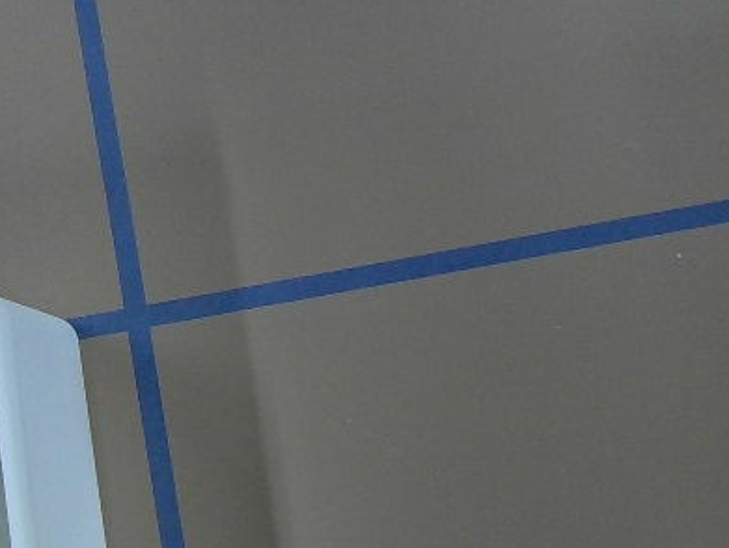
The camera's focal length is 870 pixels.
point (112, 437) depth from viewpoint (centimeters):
38
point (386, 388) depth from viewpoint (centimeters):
38
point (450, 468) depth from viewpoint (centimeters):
38
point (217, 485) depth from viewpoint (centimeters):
38
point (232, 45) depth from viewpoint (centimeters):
39
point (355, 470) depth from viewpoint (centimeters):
38
